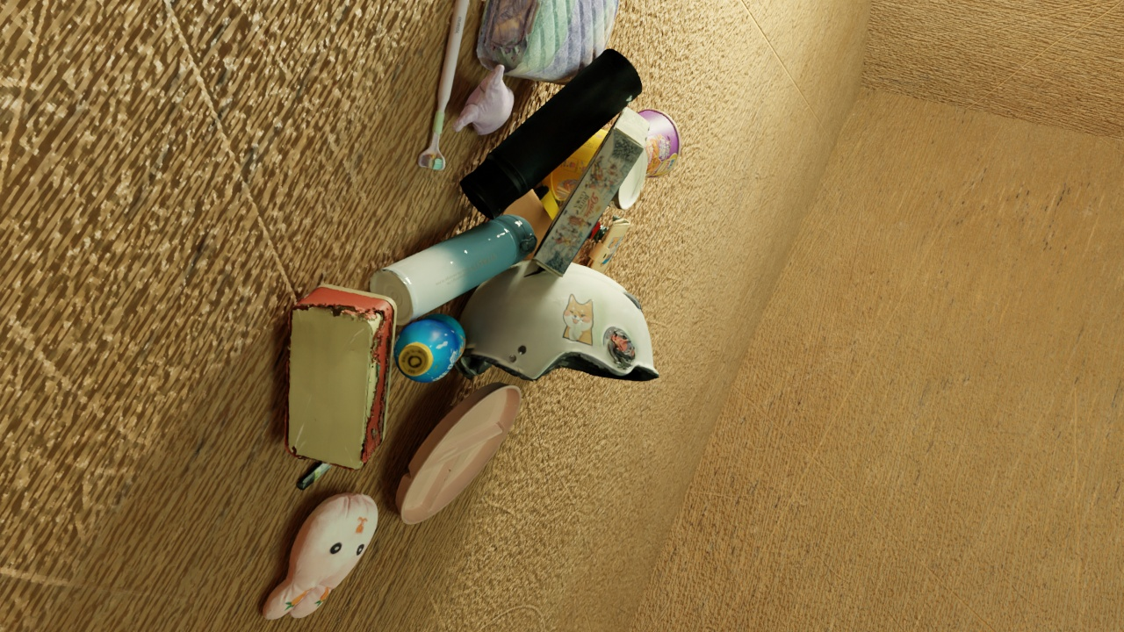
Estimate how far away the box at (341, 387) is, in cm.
76.8
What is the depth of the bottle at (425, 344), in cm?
85.4
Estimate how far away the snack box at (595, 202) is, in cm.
98.4
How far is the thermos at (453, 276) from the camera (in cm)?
91.1
